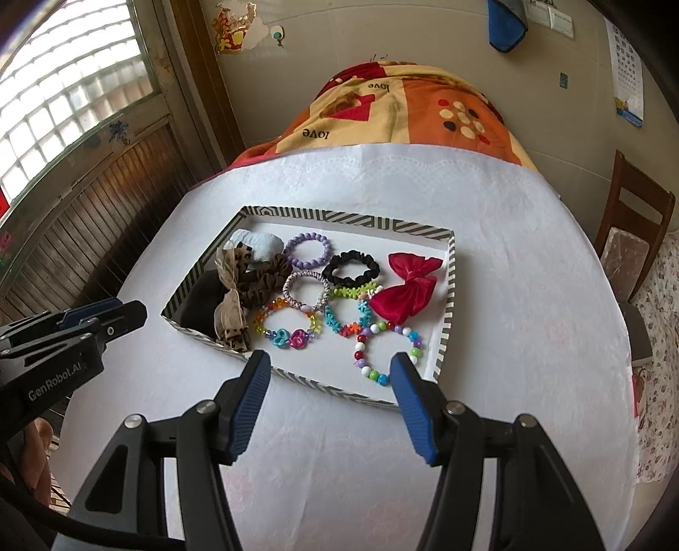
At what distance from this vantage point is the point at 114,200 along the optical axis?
42.3 centimetres

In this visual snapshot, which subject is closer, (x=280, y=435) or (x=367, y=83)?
(x=280, y=435)

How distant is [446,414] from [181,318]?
284mm

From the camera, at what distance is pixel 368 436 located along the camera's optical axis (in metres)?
0.207

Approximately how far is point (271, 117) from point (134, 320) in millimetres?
790

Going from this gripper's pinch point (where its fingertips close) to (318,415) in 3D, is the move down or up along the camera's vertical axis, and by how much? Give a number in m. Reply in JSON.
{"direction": "down", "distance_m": 0.083}

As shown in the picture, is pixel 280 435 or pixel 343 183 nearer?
pixel 280 435

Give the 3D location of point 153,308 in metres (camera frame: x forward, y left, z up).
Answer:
(0.346, 0.279, -0.030)

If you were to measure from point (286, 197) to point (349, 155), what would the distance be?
133mm

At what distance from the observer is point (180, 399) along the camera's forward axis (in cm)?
25.1

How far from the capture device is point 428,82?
0.447 metres

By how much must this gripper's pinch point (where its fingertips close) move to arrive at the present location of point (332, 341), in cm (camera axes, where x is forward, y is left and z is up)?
(14.4, -0.3, -1.9)

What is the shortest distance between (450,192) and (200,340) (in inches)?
16.29

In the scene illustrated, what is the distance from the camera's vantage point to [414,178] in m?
0.374

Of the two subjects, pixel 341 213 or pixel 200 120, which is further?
pixel 200 120

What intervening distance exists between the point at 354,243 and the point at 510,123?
624mm

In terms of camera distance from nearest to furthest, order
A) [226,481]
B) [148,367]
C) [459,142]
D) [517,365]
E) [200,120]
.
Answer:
1. [226,481]
2. [517,365]
3. [148,367]
4. [459,142]
5. [200,120]

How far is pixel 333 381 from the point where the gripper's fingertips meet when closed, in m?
0.129

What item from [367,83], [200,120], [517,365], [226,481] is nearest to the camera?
[226,481]

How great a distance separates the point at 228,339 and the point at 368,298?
16.7cm

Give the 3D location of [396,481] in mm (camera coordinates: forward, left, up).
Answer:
(177, -60, -169)

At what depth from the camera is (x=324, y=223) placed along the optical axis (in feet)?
1.229

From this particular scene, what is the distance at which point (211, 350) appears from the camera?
0.287m

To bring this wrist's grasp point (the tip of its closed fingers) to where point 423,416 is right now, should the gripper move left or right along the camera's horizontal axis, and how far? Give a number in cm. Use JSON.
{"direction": "right", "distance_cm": 3.0}

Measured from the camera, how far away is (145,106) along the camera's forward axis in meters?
0.405

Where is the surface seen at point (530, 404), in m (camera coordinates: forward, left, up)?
(0.187, -0.207, -0.119)

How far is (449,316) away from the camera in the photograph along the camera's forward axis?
0.233m
